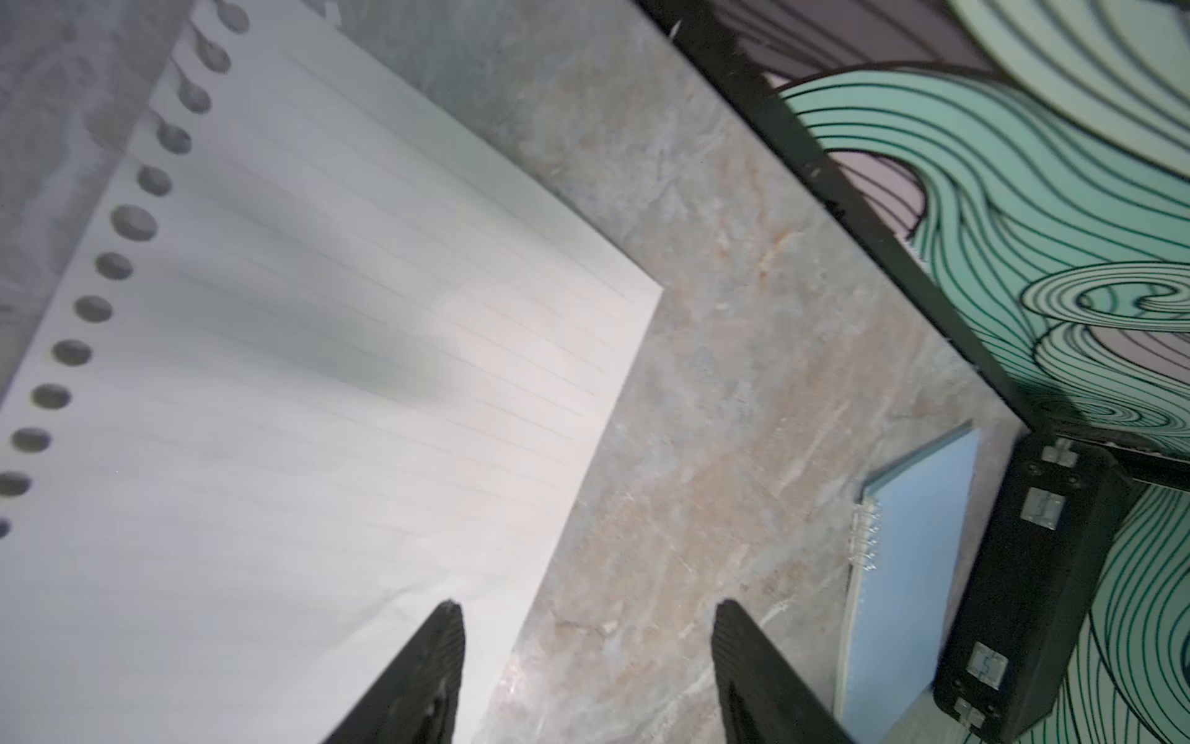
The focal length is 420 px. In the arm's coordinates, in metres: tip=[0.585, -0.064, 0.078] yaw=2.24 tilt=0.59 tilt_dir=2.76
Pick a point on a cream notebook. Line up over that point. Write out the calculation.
Cream notebook: at (307, 409)
Where the gripper would land: (495, 492)
Error right in the picture ≈ -0.053 m
Error up in the picture ≈ 0.037 m
Picture right, in the arm's axes = (cos(yaw), sin(yaw)) = (cos(2.24), sin(2.24)) = (-0.620, 0.784)
Picture up, in the arm's axes = (-sin(yaw), cos(yaw)) = (-0.784, -0.620)
Move = error right · picture right + error up · picture up = -0.053 · (-0.620, 0.784) + 0.037 · (-0.784, -0.620) = (0.004, -0.064) m
New position = tip + move = (0.585, -0.064) + (0.004, -0.064) = (0.589, -0.128) m
Distance to move = √(0.004² + (-0.064)²) = 0.064 m
Lined up before the move (within 0.02 m)? 0.064 ≥ 0.02, so no
